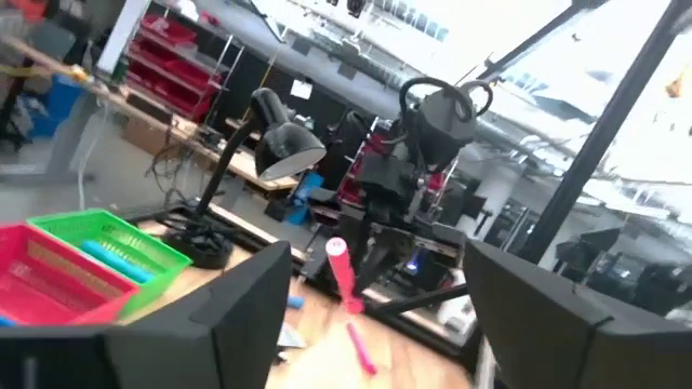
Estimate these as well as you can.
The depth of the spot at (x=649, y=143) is 3.518 metres.
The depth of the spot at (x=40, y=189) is 2.233 metres.
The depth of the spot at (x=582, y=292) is 0.070 metres.
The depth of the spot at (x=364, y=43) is 4.658 metres.
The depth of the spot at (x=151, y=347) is 0.043 metres.
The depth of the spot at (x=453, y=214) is 4.322 metres.
